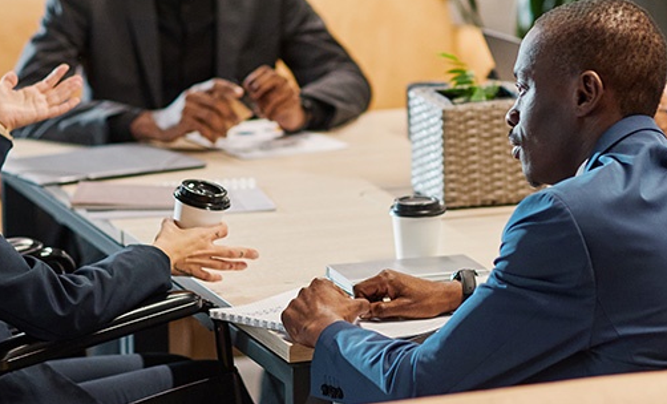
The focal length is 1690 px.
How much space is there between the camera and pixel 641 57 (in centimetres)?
201

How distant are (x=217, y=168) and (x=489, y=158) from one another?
0.65 meters

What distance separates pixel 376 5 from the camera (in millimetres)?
4877

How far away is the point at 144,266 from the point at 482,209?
774mm

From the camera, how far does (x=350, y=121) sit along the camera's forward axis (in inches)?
151

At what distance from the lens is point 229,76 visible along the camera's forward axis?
13.2 ft

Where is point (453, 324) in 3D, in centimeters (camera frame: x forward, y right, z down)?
(196, 14, 14)

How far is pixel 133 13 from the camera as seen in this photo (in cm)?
390

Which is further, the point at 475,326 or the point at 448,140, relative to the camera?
the point at 448,140

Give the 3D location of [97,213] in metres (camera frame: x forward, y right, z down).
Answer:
(2.99, -0.42, 0.02)

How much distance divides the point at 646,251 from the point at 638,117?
0.21 m

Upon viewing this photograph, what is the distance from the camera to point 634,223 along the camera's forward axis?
1.89 m

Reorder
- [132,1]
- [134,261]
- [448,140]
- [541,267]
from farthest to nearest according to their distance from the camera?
1. [132,1]
2. [448,140]
3. [134,261]
4. [541,267]

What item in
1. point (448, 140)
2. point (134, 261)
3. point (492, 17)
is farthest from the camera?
point (492, 17)

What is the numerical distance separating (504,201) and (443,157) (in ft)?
0.50

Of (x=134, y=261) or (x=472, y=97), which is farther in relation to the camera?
(x=472, y=97)

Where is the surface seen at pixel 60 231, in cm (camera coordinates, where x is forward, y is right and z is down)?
(362, -58, 6)

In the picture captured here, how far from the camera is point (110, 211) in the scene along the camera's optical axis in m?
2.99

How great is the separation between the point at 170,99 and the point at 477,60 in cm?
117

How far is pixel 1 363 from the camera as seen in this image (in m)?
2.32

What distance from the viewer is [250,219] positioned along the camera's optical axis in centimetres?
294

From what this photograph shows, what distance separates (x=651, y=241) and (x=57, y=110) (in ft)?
4.61

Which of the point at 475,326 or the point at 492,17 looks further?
the point at 492,17
